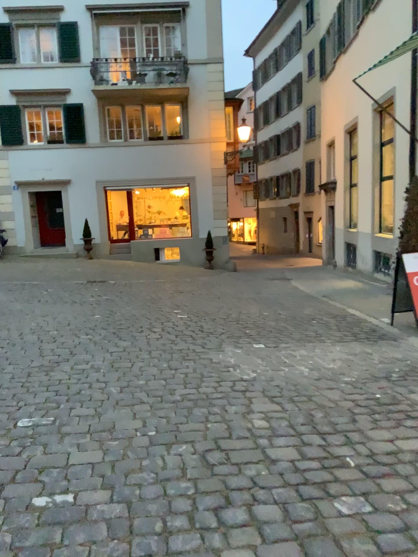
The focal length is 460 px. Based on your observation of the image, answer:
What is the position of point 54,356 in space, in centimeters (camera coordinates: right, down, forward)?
(-147, 81, 440)

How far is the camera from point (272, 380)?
12.6ft

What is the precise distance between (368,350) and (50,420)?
3267 mm

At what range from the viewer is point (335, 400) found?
135 inches

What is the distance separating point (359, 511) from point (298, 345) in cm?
293

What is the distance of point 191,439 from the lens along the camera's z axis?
2750mm

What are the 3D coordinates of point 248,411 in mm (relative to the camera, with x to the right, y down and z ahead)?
(278, 962, 3188)

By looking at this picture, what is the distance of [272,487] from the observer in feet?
7.38

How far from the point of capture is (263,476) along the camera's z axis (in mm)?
2346

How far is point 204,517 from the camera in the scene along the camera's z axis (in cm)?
201

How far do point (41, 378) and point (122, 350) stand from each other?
39.8 inches

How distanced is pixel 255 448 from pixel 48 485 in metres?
1.12

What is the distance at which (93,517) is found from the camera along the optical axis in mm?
2012

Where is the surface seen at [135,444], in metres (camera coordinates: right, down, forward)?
(-0.43, 1.01, 2.70)

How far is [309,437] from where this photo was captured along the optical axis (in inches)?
111

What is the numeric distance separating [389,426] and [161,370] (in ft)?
6.39

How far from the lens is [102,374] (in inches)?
155
